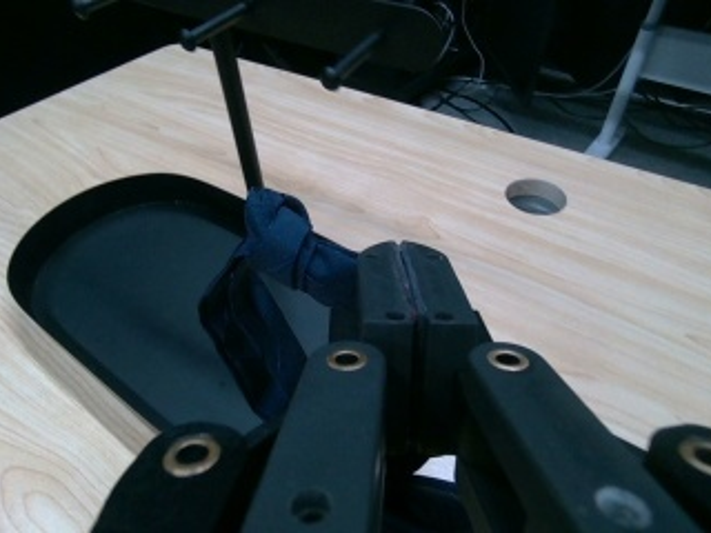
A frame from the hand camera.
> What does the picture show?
A black robot gripper holds knotted dark-blue fabric by a black stand with pegs and an oval tray base, on a light wood-grain table.
> Tell me the distance from the viewpoint to the black tray located at [67, 238]. Measure in mm.
380
> Quick one: the point at [574, 78] or the point at [649, 229], which is farther out from the camera?
point at [574, 78]
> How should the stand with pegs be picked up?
Grip its upright pole and keep it level.
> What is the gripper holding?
Dark-blue fabric
